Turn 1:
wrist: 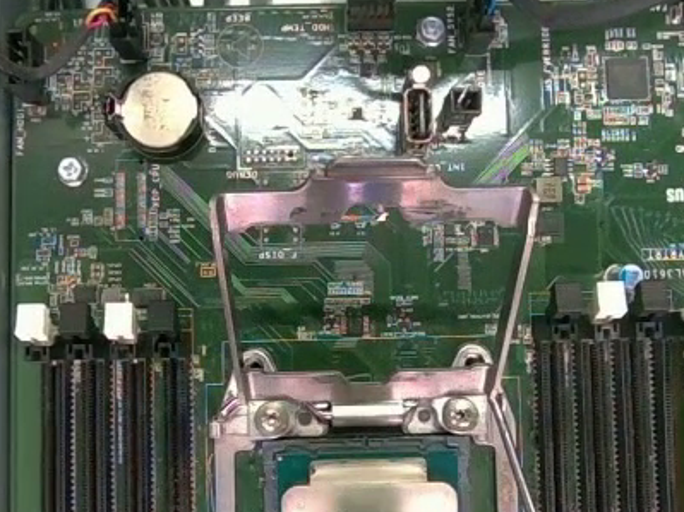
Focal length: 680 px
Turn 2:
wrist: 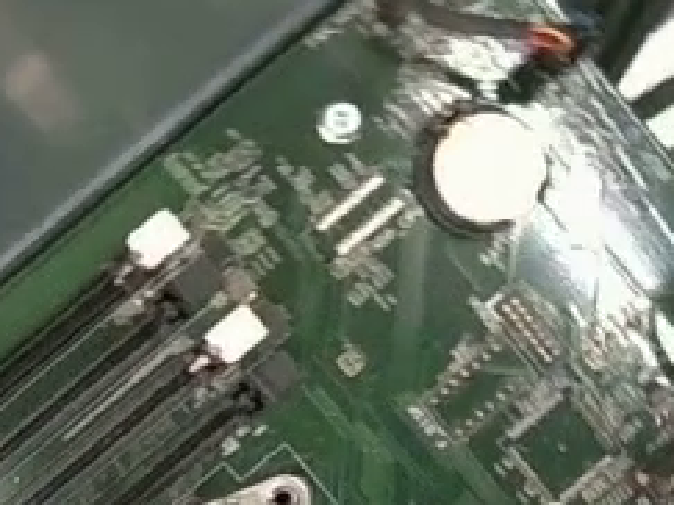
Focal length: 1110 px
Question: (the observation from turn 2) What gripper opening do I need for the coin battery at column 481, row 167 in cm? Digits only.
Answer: 2.3

